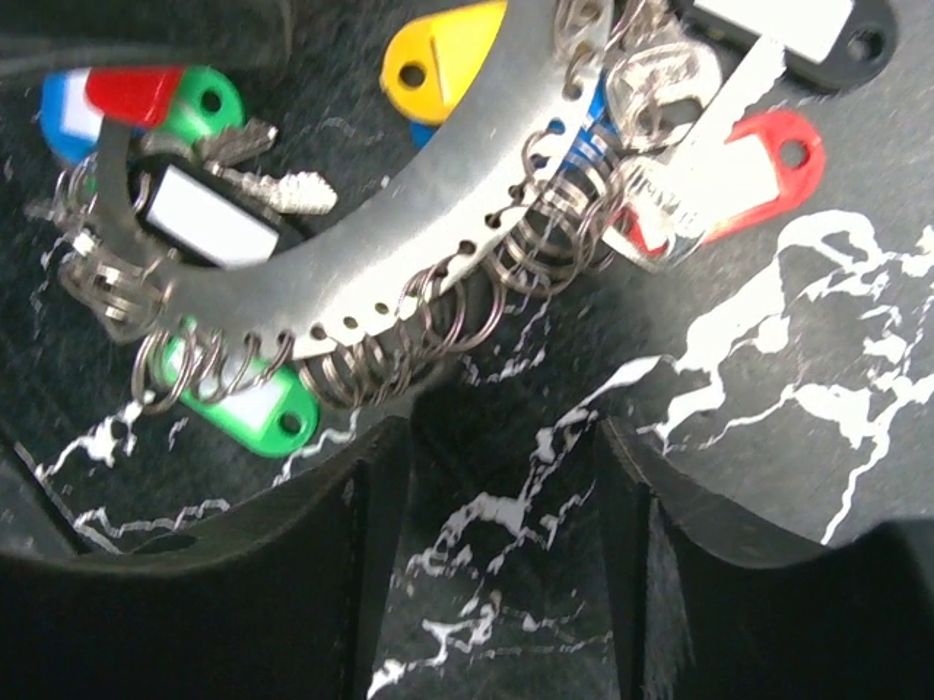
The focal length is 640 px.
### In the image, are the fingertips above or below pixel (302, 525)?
The fingertips appear above pixel (302, 525) in the image.

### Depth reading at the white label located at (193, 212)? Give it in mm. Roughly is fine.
Its depth is about 149 millimetres.

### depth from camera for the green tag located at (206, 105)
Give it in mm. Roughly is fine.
The green tag located at (206, 105) sits about 150 millimetres away.

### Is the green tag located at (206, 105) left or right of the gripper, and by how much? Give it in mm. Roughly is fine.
Looks like 69 millimetres left.

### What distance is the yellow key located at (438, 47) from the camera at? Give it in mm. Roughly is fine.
I'd estimate 135 millimetres.

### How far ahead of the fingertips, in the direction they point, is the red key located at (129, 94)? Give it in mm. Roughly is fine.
Estimated 53 millimetres.

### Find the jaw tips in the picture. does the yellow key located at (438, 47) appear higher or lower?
The yellow key located at (438, 47) is higher in the picture.

